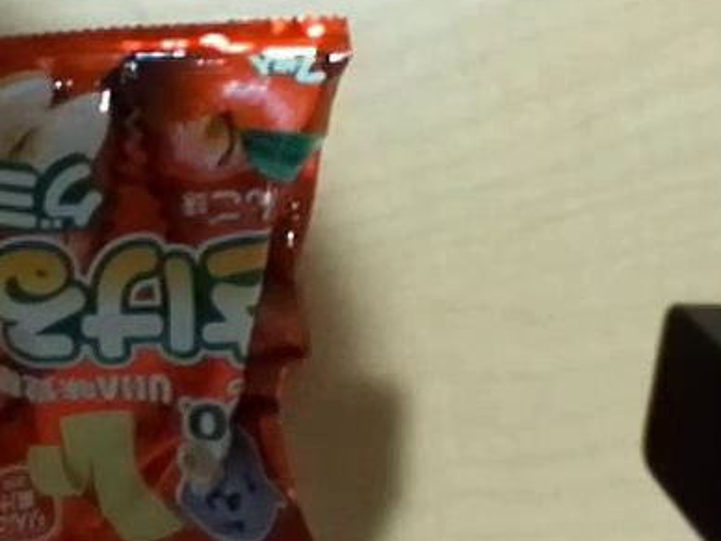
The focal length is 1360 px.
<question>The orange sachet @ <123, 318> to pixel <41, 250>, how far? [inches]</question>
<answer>1.0 in.</answer>
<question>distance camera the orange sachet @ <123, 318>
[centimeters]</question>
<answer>32.7 cm.</answer>
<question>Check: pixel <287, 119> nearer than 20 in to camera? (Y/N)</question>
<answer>Y.</answer>
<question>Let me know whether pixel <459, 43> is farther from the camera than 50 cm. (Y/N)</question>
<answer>N.</answer>
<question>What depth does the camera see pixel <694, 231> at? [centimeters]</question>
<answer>35.8 cm.</answer>
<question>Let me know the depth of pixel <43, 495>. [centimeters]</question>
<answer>33.8 cm.</answer>
